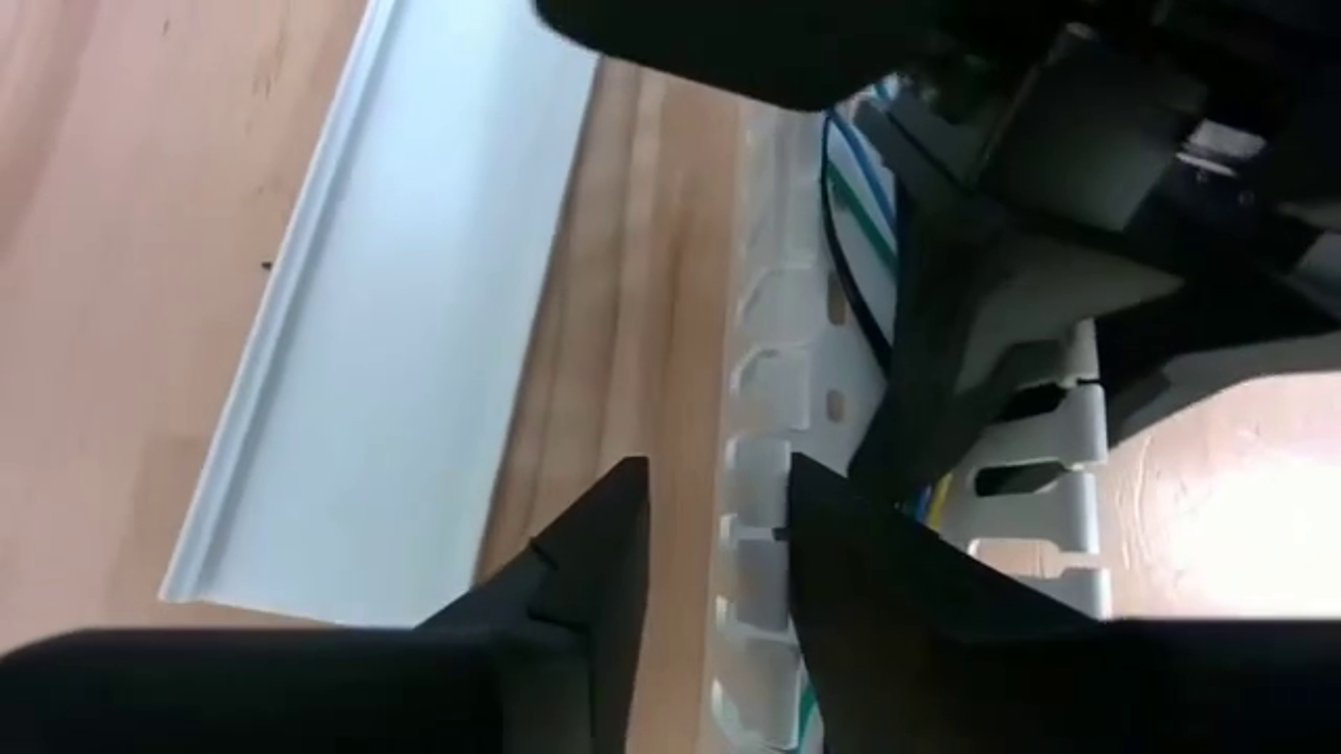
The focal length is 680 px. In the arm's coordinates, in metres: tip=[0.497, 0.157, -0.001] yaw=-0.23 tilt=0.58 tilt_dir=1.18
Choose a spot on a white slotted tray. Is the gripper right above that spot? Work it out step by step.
White slotted tray: at (780, 283)
Going straight down, the gripper lands at: (737, 493)
Gap right in the image ≈ 0.008 m
Gap up in the image ≈ 0.037 m
Image right, in the arm's axes = (cos(yaw), sin(yaw)) = (cos(-0.23), sin(-0.23)) = (0.974, -0.228)
Image up, in the arm's axes = (-sin(yaw), cos(yaw)) = (0.228, 0.974)
Move = gap right × image right + gap up × image up = 0.008 × (0.974, -0.228) + 0.037 × (0.228, 0.974) = (0.016, 0.034) m
Target = tip + move = (0.497, 0.157) + (0.016, 0.034) = (0.513, 0.191) m
Distance to move = √(0.016² + 0.034²) = 0.038 m
Lined up (within 0.02 m)? 0.038 ≥ 0.02, so no
